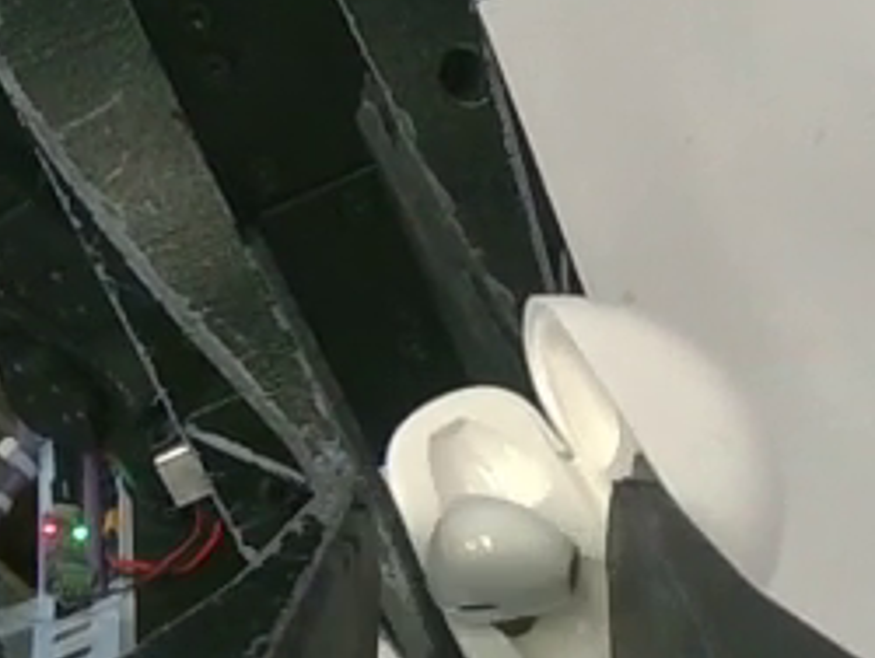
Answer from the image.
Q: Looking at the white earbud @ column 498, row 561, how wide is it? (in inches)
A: 0.7 in
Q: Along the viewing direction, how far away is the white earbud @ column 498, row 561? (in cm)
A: 14.8 cm
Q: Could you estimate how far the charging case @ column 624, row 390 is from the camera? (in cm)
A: 15.2 cm
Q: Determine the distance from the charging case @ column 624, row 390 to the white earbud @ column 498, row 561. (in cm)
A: 2.4 cm
